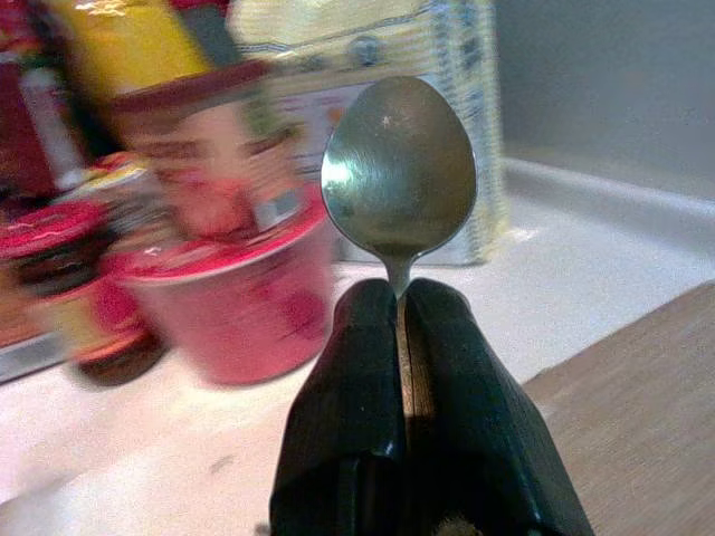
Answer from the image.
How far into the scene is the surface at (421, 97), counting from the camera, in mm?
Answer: 127 mm
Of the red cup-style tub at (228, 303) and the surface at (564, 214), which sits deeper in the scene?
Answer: the surface at (564, 214)
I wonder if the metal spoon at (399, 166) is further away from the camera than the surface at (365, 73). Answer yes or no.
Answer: no
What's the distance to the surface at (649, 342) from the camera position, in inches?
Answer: 9.0 in
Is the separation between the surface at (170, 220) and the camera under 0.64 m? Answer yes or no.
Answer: yes
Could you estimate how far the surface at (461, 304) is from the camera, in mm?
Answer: 89 mm
